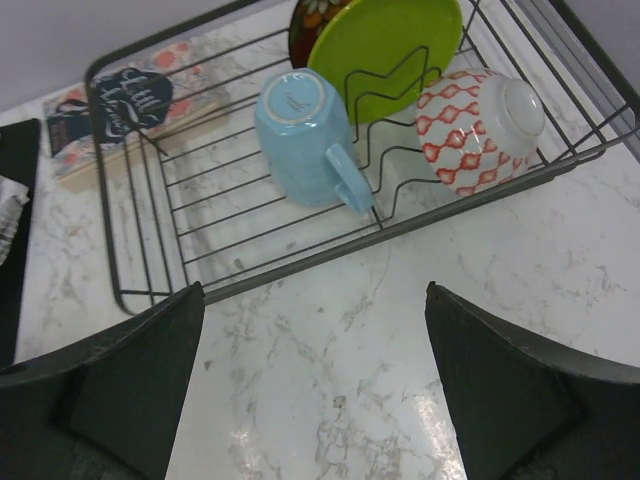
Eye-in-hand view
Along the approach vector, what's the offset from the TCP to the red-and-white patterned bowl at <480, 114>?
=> About 18.0cm.
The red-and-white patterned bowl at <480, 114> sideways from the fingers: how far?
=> It's 12.5cm to the right.
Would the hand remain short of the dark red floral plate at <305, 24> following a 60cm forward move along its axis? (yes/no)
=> No
